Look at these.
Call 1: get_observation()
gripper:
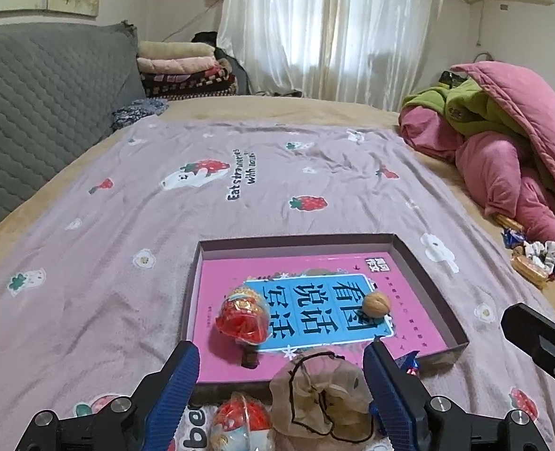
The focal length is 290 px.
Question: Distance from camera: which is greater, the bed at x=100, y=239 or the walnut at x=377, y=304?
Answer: Checking the bed at x=100, y=239 against the walnut at x=377, y=304, the farther from the camera turns out to be the bed.

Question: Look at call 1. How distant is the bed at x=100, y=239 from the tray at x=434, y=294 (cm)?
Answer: The bed at x=100, y=239 lies at a distance from the tray at x=434, y=294 of about 51.8 centimeters.

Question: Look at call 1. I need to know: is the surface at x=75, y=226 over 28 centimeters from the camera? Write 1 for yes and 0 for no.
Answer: 1

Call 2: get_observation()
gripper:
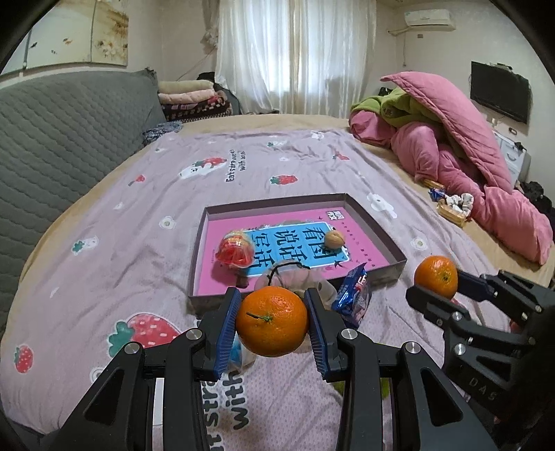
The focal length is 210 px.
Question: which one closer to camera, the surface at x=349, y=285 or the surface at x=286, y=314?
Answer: Comparing the surface at x=349, y=285 with the surface at x=286, y=314, the nearer to the camera is the surface at x=286, y=314.

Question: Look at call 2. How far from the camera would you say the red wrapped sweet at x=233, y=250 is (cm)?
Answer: Seen from the camera, the red wrapped sweet at x=233, y=250 lies at a depth of 27.8 centimeters.

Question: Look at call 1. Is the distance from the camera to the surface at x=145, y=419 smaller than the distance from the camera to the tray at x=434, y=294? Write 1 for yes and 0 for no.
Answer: 1

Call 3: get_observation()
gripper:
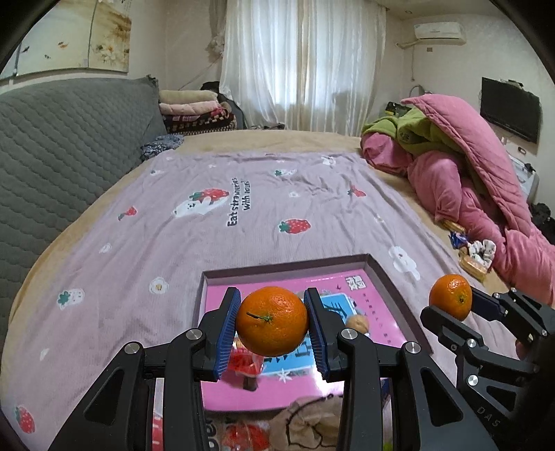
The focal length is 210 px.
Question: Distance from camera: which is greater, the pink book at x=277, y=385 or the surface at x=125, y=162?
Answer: Looking at the pink book at x=277, y=385 and the surface at x=125, y=162, the one further back is the surface at x=125, y=162.

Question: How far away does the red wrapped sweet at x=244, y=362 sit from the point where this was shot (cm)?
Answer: The red wrapped sweet at x=244, y=362 lies at roughly 20.3 centimeters from the camera.

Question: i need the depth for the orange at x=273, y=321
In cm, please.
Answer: The camera is separated from the orange at x=273, y=321 by 9.4 centimeters.

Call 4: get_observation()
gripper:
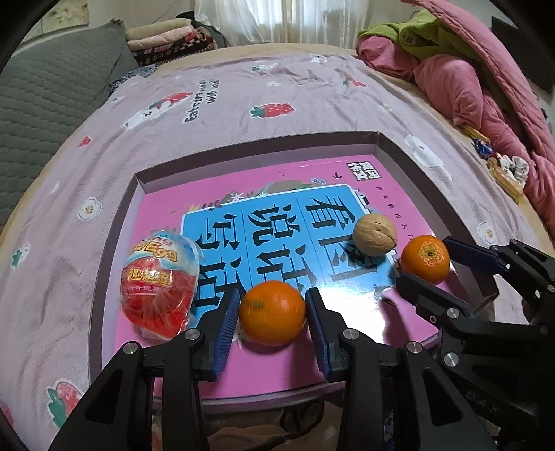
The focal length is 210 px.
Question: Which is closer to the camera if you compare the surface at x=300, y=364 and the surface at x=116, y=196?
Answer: Comparing the surface at x=300, y=364 and the surface at x=116, y=196, the smaller distance from the camera belongs to the surface at x=300, y=364.

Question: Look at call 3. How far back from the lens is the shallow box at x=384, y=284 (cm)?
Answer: Seen from the camera, the shallow box at x=384, y=284 lies at a depth of 32.5 centimeters.

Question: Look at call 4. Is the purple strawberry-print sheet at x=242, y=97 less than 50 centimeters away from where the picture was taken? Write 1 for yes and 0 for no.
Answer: 1

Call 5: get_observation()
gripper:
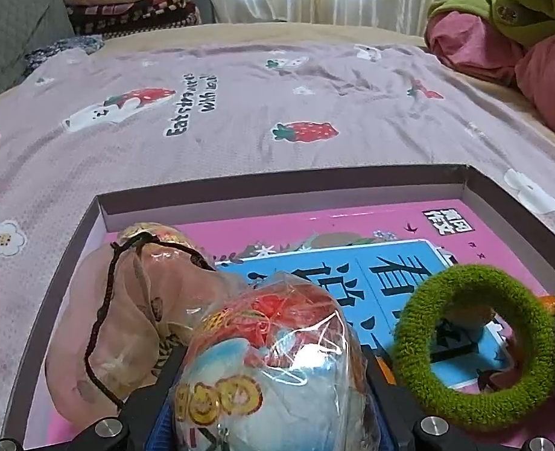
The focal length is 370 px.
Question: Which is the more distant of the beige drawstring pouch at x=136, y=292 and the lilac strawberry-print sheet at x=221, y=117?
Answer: Looking at the beige drawstring pouch at x=136, y=292 and the lilac strawberry-print sheet at x=221, y=117, the one further back is the lilac strawberry-print sheet.

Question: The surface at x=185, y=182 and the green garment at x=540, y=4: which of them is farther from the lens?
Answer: Comparing the green garment at x=540, y=4 and the surface at x=185, y=182, the more distant object is the green garment at x=540, y=4.

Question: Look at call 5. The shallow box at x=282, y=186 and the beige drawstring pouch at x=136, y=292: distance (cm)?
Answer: The straight-line distance between the shallow box at x=282, y=186 and the beige drawstring pouch at x=136, y=292 is 17.0 centimeters.

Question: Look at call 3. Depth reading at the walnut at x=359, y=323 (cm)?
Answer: The depth at the walnut at x=359, y=323 is 25.3 centimeters.

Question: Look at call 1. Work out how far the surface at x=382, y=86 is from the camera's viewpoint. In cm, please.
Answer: The surface at x=382, y=86 appears at a camera distance of 265.8 centimeters.

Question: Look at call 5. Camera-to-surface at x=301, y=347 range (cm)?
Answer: The depth of the surface at x=301, y=347 is 7.8 centimeters.

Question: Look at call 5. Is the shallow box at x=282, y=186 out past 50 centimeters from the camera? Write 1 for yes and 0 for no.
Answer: 0

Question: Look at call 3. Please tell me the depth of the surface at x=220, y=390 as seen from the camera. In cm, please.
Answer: The surface at x=220, y=390 is at a depth of 20.4 centimeters.

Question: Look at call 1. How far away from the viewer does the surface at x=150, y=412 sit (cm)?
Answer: The distance from the camera to the surface at x=150, y=412 comes out to 6.6 centimeters.

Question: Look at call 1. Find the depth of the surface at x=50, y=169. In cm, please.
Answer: The distance from the camera to the surface at x=50, y=169 is 70.6 centimeters.

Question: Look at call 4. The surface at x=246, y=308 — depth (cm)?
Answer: The surface at x=246, y=308 has a depth from the camera of 11.3 centimeters.

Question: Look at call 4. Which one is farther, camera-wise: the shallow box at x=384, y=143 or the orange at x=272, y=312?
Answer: Of the shallow box at x=384, y=143 and the orange at x=272, y=312, the more remote from the camera is the shallow box.

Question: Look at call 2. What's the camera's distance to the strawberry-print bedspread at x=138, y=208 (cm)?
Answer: The strawberry-print bedspread at x=138, y=208 appears at a camera distance of 44.6 centimeters.

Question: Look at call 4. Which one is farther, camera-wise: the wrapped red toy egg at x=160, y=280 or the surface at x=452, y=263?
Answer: Out of the wrapped red toy egg at x=160, y=280 and the surface at x=452, y=263, the one further from the camera is the surface at x=452, y=263.

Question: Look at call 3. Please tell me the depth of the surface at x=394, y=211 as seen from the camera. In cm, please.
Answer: The surface at x=394, y=211 sits 54.7 centimeters from the camera.

